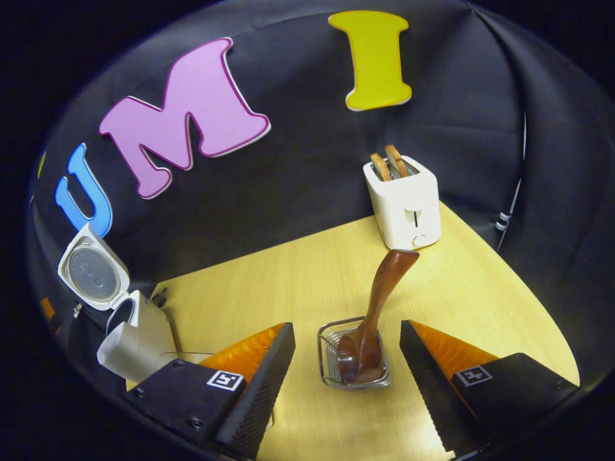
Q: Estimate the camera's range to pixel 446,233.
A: 41.1 centimetres
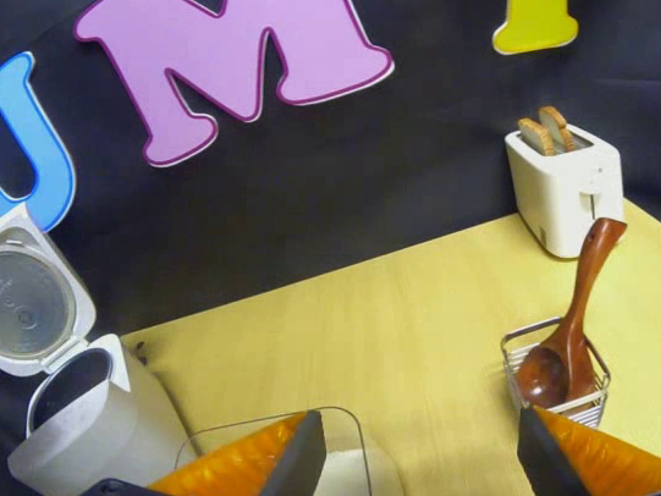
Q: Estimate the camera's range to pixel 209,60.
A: 42.3 centimetres
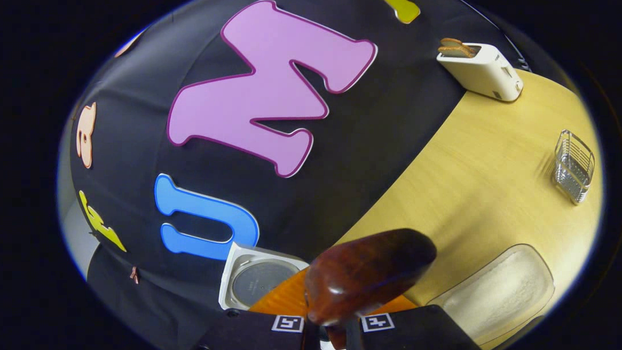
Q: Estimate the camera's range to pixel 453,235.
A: 30.3 centimetres
